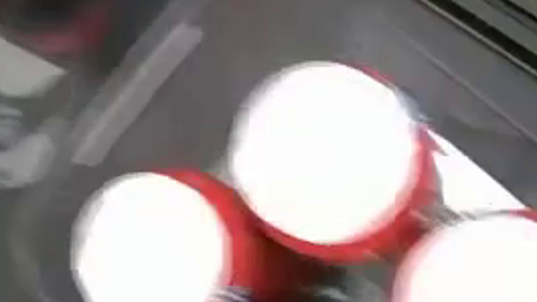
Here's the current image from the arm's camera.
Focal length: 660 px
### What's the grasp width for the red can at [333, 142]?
61mm.

